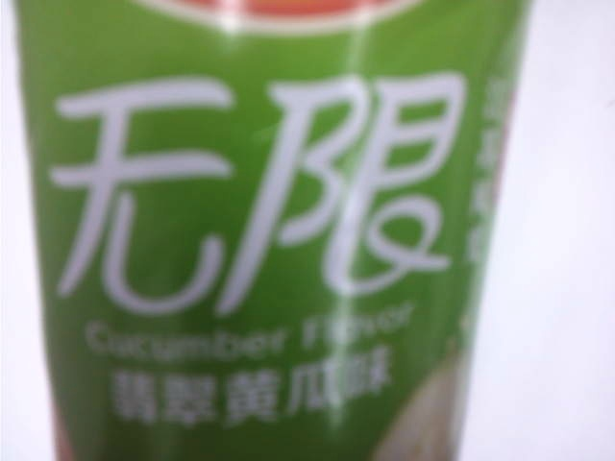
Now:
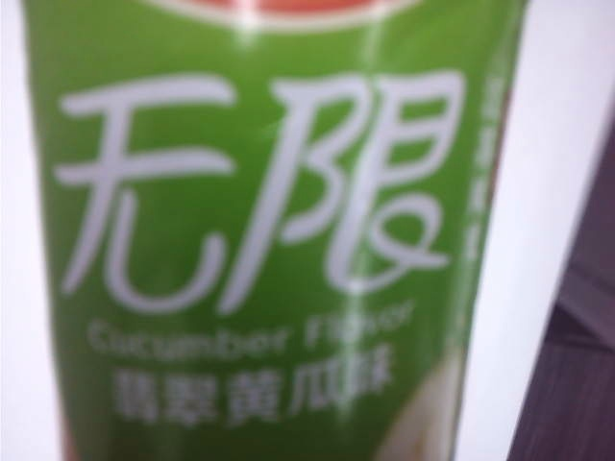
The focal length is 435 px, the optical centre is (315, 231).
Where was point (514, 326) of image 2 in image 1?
out of view
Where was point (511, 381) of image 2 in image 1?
out of view
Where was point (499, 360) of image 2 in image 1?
out of view
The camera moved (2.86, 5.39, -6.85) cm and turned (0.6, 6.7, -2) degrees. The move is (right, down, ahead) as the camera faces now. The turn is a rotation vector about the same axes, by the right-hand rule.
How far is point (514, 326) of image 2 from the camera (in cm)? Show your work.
In image 1: out of view, so can't triangulate
Depth ≈ 26.9 cm
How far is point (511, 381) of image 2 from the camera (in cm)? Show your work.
In image 1: out of view, so can't triangulate
Depth ≈ 27.6 cm
